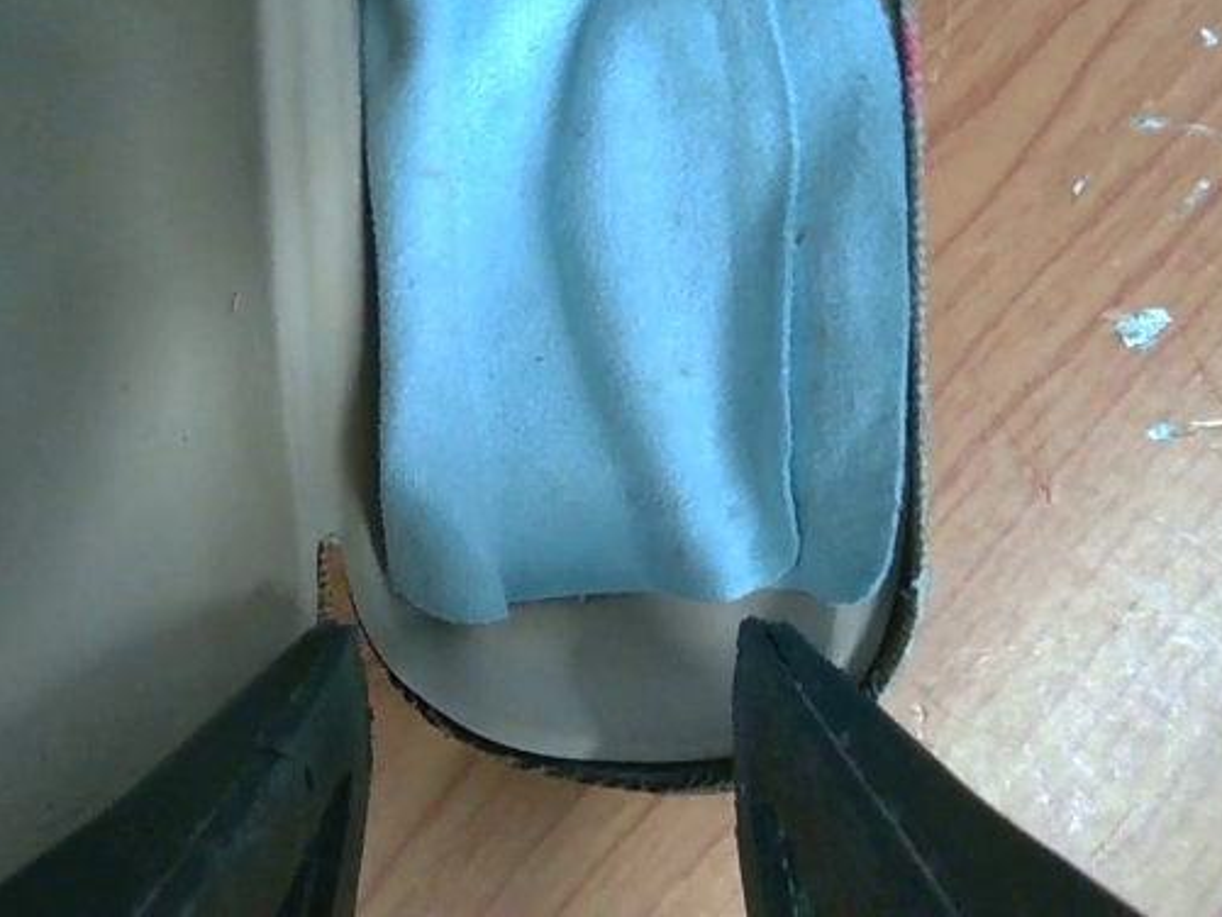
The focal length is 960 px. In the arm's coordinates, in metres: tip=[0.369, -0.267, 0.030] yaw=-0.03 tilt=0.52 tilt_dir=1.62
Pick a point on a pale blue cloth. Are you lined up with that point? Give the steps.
Pale blue cloth: at (593, 162)
Spot straight below the gripper: (556, 638)
Error right in the image ~ 0.004 m
Error up in the image ~ 0.056 m
Image right, in the arm's axes = (cos(yaw), sin(yaw)) = (cos(-0.03), sin(-0.03)) = (1.000, -0.030)
Image up, in the arm's axes = (-sin(yaw), cos(yaw)) = (0.030, 1.000)
Move = error right * image right + error up * image up = 0.004 * (1.000, -0.030) + 0.056 * (0.030, 1.000) = (0.006, 0.056) m
Goal = tip + move = (0.369, -0.267) + (0.006, 0.056) = (0.375, -0.211) m
Length of the move = sqrt(0.006**2 + 0.056**2) = 0.056 m
Lined up (within 0.02 m)? 0.056 >= 0.02, so no
